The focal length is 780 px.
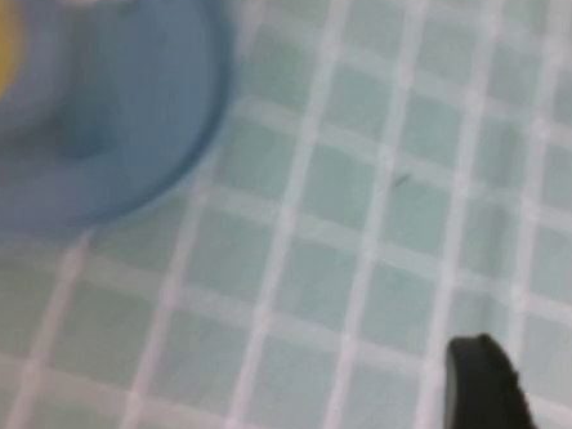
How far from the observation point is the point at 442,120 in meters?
0.37

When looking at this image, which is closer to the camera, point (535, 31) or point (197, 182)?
point (197, 182)

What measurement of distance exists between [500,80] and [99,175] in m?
0.20

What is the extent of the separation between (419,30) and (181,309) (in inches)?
7.12

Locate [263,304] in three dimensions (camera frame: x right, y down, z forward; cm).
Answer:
(-0.9, 3.7, 32.3)

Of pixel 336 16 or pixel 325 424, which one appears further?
pixel 336 16

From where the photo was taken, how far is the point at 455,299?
34.8cm

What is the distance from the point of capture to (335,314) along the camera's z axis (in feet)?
1.08

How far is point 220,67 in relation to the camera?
34.2 centimetres

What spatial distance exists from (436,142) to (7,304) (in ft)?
0.65

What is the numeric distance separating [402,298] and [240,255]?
2.92 inches

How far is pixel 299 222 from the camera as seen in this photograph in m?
0.34

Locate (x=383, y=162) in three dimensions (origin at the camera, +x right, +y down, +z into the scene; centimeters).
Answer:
(4.4, -2.4, 35.6)

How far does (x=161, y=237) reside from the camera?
1.046 ft

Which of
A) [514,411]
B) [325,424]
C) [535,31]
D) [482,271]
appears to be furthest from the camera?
[535,31]

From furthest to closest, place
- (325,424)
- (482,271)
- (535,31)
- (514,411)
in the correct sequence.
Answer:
(535,31), (482,271), (325,424), (514,411)

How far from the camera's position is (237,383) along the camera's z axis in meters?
0.31

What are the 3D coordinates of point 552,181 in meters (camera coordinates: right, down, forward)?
(0.131, -0.016, 0.380)

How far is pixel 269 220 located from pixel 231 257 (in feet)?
0.08

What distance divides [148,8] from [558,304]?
228 millimetres

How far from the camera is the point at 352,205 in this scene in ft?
1.14

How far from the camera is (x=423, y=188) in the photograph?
1.177 ft

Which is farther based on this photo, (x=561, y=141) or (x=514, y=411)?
(x=561, y=141)
